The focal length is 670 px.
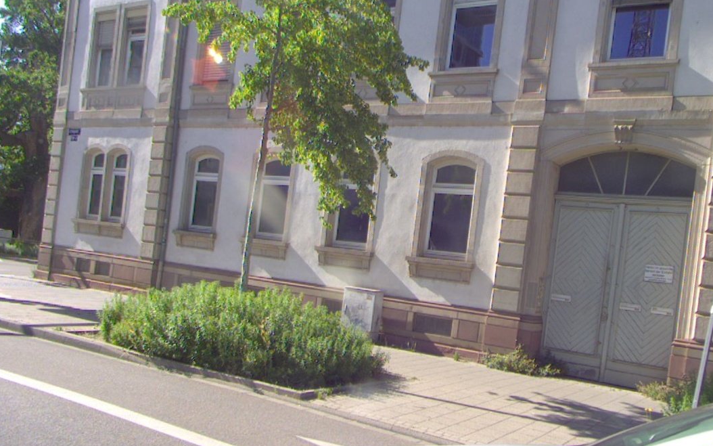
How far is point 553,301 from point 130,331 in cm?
732

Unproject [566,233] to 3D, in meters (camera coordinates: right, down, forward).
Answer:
(3.93, 0.17, 12.22)

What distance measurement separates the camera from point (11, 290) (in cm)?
1743

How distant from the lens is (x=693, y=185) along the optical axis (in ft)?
36.1

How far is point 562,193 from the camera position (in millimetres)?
12398

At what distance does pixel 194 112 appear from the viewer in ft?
59.0

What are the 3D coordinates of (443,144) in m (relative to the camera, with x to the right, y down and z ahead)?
(1.77, -1.51, 13.53)

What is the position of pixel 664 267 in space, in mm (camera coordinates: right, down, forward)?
(5336, 728, 11101)

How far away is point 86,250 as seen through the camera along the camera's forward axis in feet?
65.2

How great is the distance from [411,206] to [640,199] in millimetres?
4498

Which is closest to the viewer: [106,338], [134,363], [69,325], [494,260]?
[134,363]

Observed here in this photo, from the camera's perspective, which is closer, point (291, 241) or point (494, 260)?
point (494, 260)

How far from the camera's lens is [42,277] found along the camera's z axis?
2078 cm

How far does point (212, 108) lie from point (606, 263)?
417 inches

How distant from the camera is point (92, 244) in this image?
19.8m

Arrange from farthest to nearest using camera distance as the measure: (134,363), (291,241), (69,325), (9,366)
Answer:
1. (291,241)
2. (69,325)
3. (134,363)
4. (9,366)

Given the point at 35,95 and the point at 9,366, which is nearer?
the point at 9,366

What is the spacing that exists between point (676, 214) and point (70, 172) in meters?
16.9

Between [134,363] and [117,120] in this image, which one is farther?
[117,120]

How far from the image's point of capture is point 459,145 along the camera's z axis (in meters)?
13.3

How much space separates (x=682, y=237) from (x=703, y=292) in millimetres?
1141

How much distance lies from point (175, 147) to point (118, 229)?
9.14 feet

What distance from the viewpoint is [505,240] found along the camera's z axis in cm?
1237
